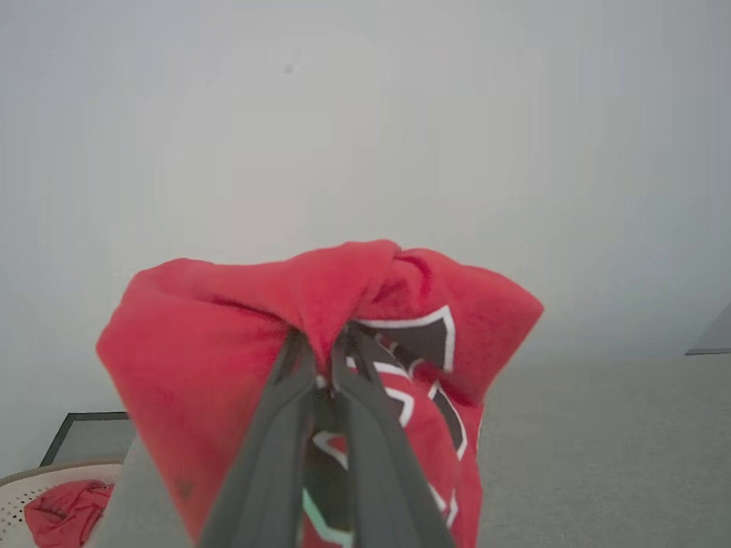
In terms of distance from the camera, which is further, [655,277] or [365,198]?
[655,277]

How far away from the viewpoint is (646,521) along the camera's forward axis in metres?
0.363

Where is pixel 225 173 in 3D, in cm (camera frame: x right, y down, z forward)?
(-16.9, -12.1, 43.2)

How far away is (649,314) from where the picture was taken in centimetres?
69.3

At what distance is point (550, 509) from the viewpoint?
0.370 m

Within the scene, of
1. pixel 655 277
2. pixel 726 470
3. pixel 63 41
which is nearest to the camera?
pixel 63 41

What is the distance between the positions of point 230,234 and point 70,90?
0.235 m

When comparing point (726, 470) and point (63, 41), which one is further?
point (726, 470)

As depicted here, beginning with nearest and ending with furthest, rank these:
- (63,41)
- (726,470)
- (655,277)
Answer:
(63,41) → (726,470) → (655,277)

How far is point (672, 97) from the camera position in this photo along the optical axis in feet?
1.407

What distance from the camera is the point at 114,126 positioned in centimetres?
36.7

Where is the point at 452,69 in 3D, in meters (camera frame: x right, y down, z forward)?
(0.088, -0.209, 0.382)

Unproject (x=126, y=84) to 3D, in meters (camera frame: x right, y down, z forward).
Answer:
(-0.238, -0.190, 0.341)

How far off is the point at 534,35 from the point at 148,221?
1.617 feet

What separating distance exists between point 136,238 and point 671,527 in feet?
2.206

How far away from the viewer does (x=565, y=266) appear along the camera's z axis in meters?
0.595

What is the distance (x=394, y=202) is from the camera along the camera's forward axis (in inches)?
19.29

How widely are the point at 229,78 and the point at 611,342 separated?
77.3 centimetres

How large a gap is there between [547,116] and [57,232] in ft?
2.009

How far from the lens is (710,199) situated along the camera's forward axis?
0.538 metres

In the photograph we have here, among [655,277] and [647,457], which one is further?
[655,277]

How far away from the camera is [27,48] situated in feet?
1.001

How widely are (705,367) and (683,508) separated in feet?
0.749
